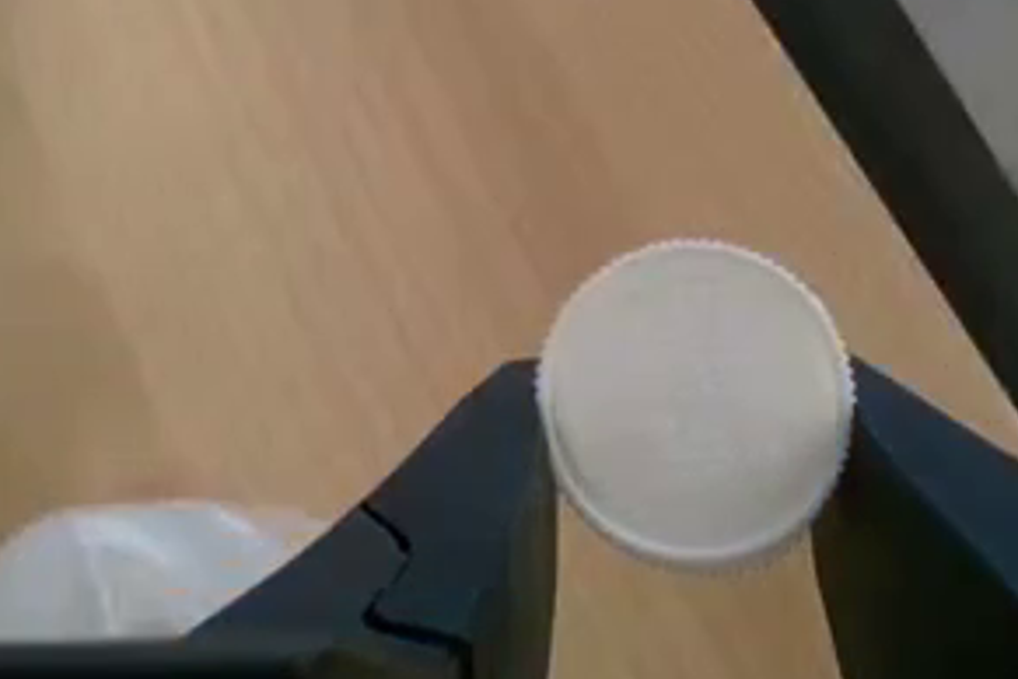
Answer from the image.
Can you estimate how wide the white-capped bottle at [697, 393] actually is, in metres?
0.025 m

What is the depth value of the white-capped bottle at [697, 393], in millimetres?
89 mm

